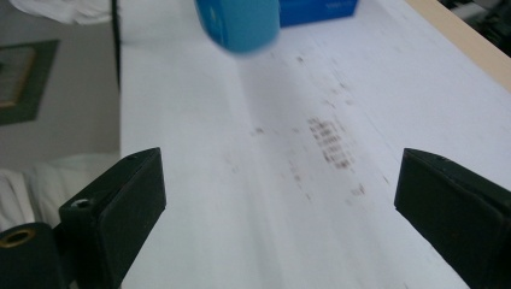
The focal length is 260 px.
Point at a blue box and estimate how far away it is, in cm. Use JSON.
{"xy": [303, 15], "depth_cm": 41.9}
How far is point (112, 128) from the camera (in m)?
1.139
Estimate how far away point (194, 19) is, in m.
0.448
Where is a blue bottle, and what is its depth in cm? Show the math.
Position in the image: (240, 22)
Edge pixels: (203, 26), (279, 26)
Apparent size = 279 − 203 = 76 px
True size ≈ 4.5 cm
Distance from the camera = focal length × true size ÷ apparent size = 260 × 4.5 ÷ 76 = 15.4 cm
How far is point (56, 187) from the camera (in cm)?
39.5
